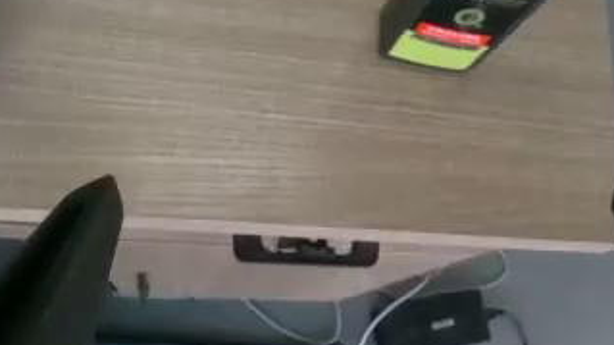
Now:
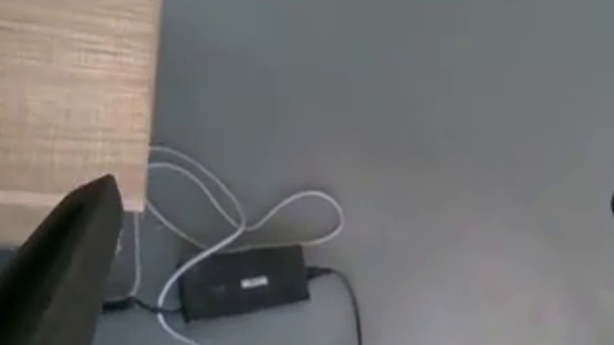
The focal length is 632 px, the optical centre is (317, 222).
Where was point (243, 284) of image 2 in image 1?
[433, 326]
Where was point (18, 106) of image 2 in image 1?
[550, 181]
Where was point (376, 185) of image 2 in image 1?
hidden
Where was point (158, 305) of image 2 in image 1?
out of view
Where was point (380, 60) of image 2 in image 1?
hidden
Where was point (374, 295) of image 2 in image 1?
[541, 332]
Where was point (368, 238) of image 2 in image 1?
[531, 280]
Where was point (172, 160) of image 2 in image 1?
hidden
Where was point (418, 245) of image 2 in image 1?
[575, 285]
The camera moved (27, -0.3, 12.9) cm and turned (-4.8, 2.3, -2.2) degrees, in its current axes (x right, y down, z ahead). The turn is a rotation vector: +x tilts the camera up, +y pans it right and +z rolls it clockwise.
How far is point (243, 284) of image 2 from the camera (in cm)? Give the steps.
In image 1: (433, 326)
Lens distortion: small
Without the rotation = (433, 326) rotated by (4.8, -2.3, 2.2) degrees = (403, 276)
Parallax in x = 403 - 243 = 160 px
Pixels from centre = 403 - 317 = 86 px
Depth = (focal length * move right - pixels from centre * move ahead) / parallax = (632 * 27 - 86 * 12.9) / 160 = (17064 - 1109.4) / 160 = 15954.6 / 160 = 99.7 cm
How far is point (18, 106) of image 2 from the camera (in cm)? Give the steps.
In image 1: (550, 181)
Lens distortion: small
Without the rotation = (550, 181) rotated by (4.8, -2.3, 2.2) degrees = (526, 137)
Parallax in x = 526 - 18 = 508 px
Pixels from centre = 526 - 317 = 209 px
Depth = (focal length * move right - pixels from centre * move ahead) / parallax = (632 * 27 - 209 * 12.9) / 508 = (17064 - 2696.1) / 508 = 14367.9 / 508 = 28.3 cm
